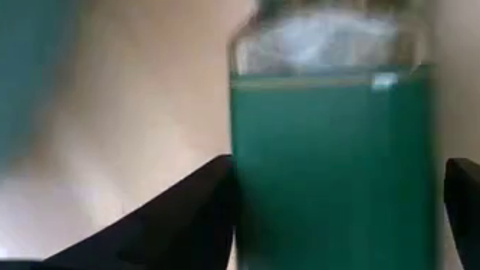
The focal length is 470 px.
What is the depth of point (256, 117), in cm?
9.1
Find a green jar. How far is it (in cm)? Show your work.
Position in the image: (335, 223)
Edge pixels: (230, 122), (433, 118)
Size in the image = √((433 − 230)² + (122 − 118)²) = 203 px
Actual size ≈ 4.0 cm
Depth = focal length × actual size / size in the image = 470 × 4.0 / 203 = 9.3 cm
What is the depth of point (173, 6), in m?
0.152
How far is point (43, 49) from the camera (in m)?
0.151
